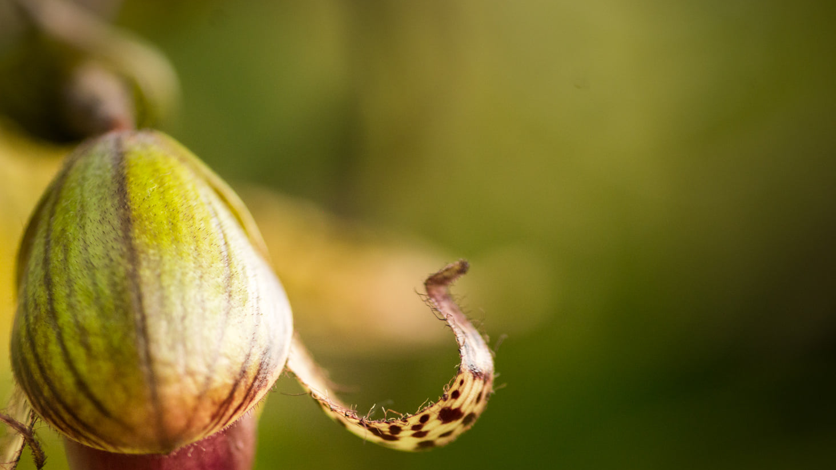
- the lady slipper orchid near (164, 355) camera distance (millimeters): 149
